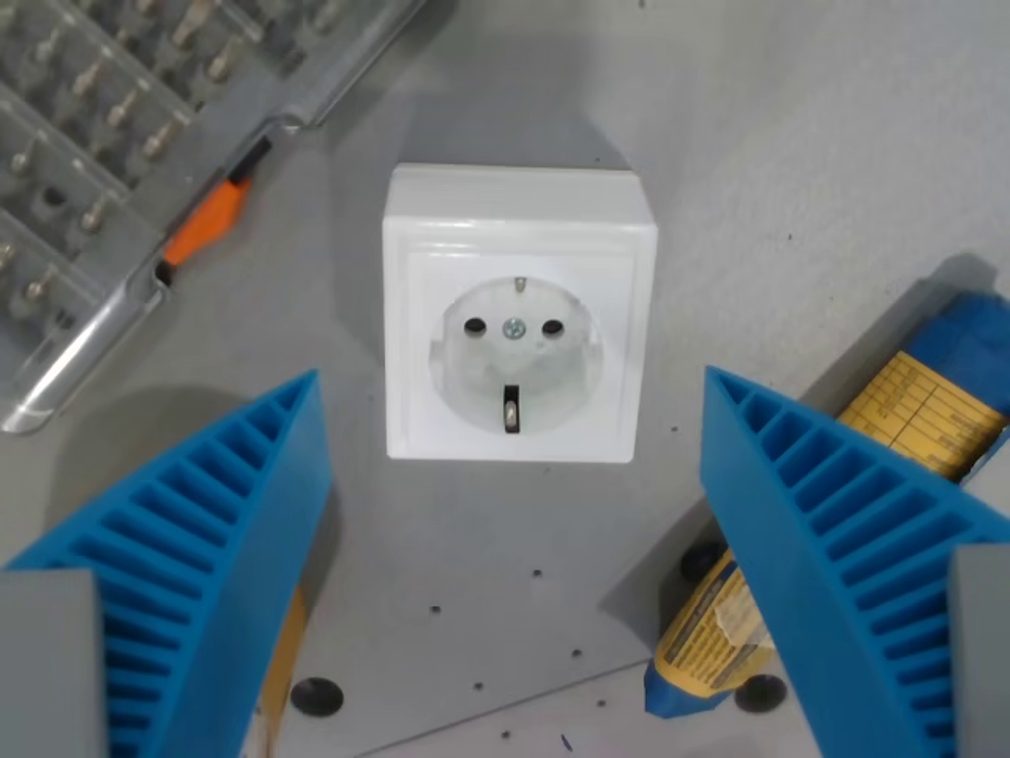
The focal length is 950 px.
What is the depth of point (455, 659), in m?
0.324
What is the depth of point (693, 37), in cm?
23.6
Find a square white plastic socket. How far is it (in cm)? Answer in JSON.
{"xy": [516, 269], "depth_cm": 21.0}
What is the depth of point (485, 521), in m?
0.300
